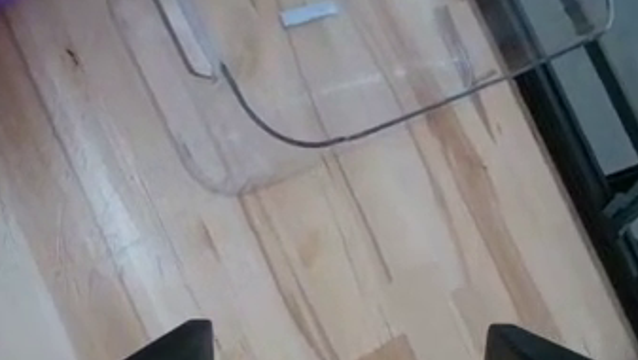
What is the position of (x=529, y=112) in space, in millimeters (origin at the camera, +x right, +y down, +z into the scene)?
(157, -49, 475)

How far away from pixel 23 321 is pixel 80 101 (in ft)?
0.39

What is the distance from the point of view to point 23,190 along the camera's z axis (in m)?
0.30

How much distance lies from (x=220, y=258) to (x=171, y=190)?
0.05 metres

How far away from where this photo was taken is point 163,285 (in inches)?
12.41

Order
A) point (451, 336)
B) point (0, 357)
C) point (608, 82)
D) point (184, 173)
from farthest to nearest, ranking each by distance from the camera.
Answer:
point (608, 82), point (451, 336), point (184, 173), point (0, 357)

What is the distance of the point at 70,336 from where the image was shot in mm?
287

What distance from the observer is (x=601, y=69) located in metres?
1.97

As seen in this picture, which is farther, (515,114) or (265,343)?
(515,114)

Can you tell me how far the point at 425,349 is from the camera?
1.223ft

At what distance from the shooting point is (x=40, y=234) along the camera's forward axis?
0.973 feet

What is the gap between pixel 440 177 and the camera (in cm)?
42.0

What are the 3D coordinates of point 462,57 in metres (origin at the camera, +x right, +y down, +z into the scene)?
(0.103, -0.087, 0.461)

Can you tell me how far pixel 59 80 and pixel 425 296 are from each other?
246mm

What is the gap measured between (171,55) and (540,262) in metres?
0.28

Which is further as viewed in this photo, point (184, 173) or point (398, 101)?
point (398, 101)

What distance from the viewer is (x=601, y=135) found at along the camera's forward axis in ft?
6.13

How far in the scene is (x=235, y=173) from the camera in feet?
1.15

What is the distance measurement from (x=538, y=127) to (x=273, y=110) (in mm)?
214

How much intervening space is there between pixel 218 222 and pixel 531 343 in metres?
0.26

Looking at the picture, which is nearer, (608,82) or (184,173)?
(184,173)

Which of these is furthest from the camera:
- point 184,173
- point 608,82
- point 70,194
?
point 608,82

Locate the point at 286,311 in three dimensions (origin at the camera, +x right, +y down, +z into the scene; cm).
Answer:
(-1.8, 7.4, 34.1)
